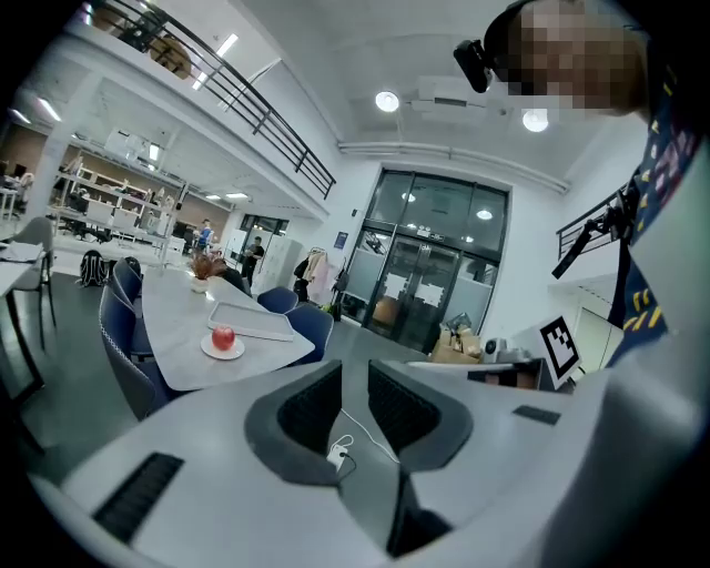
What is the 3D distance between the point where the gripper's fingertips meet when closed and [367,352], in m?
3.009

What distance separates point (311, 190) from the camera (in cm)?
373.5

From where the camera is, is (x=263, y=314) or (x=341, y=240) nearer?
(x=263, y=314)

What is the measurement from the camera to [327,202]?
4.627 metres

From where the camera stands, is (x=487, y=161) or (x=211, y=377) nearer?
(x=211, y=377)

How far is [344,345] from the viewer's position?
9.237 ft

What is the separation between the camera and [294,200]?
11.535 feet

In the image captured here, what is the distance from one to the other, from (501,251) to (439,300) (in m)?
1.903

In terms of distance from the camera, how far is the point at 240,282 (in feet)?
6.964

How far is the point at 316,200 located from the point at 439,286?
365.4 centimetres

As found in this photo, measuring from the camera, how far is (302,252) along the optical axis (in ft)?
15.422

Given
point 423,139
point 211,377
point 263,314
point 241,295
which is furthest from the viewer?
point 423,139

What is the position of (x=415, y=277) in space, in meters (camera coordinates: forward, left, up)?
(3.824, -1.447, 0.089)

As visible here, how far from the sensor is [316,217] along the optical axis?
4430 millimetres

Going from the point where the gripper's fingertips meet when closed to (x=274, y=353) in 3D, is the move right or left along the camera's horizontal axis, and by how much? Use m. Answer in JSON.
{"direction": "left", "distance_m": 0.321}

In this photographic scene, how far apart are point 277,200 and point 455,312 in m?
5.590

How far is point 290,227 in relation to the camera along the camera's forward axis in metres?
5.049

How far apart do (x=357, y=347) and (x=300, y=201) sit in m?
3.431

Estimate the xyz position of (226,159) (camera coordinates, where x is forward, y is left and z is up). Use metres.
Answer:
(2.541, 2.665, 2.574)

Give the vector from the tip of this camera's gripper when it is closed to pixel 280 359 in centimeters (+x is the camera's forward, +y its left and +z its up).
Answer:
(45.8, 28.6, -24.2)

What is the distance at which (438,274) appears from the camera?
363.5cm

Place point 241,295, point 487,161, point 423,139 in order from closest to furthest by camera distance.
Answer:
1. point 241,295
2. point 487,161
3. point 423,139

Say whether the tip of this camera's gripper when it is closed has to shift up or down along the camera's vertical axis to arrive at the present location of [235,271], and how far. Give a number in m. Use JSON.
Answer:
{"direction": "up", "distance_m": 0.204}

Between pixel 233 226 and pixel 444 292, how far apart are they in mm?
7671

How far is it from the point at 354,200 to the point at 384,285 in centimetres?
244.9

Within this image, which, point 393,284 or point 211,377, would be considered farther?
point 393,284

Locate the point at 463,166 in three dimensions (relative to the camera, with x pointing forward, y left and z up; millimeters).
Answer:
(3283, -2730, 2879)
